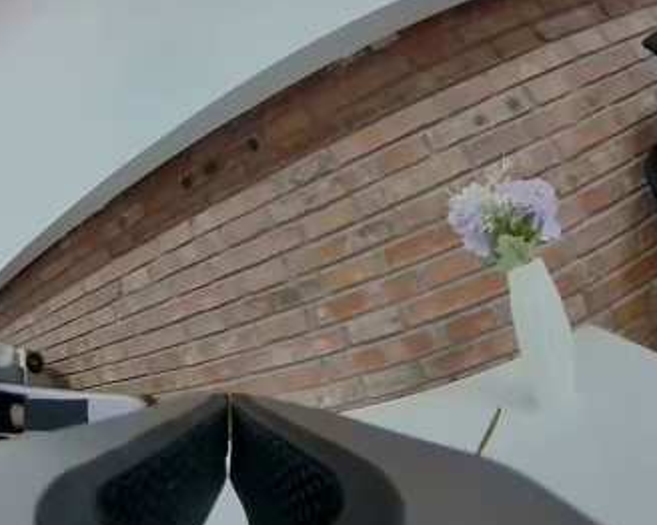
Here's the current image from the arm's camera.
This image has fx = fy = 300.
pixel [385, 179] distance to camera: 620 mm
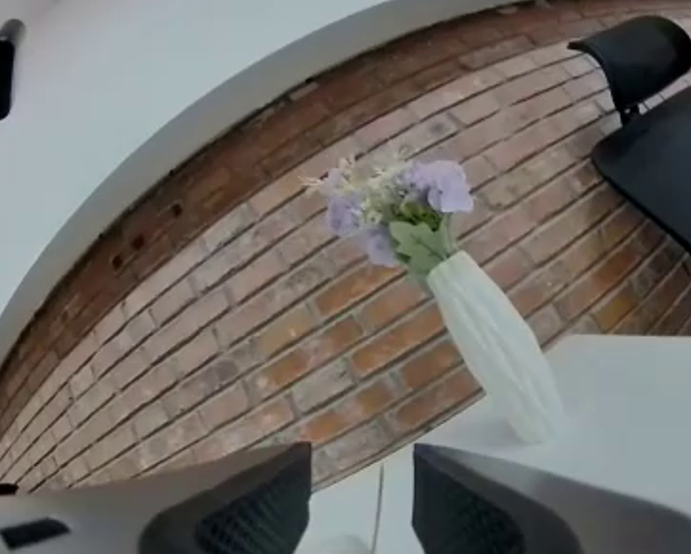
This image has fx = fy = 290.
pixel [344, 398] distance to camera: 464 mm
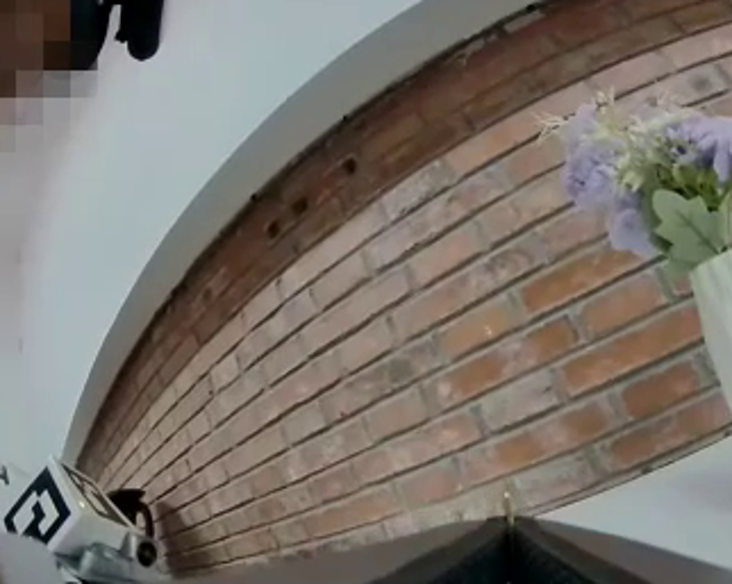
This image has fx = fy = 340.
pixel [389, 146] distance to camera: 577 mm
